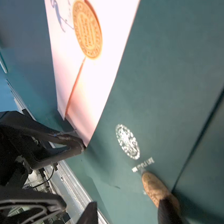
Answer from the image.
| depth to the silver emblem seen at (127, 141) (centimeters) | 9.8 |
| estimated depth of the spot at pixel (176, 116) (centimeters) | 6.2 |
| camera-to-spot at pixel (139, 79) distance (centimeters) | 7.2 |
| Distance (the silver emblem seen at (127, 141), the spot at pixel (202, 221)) (centimeters) | 4.8 |
| the spot at pixel (214, 121) z distance from camera (centimeters) | 5.1 |
| nearest pick (the spot at pixel (122, 45), the spot at pixel (72, 68)) | spot at pixel (122, 45) |
| 3D distance between the spot at pixel (72, 68) and the spot at pixel (214, 121) (centimeters) | 9.9 |
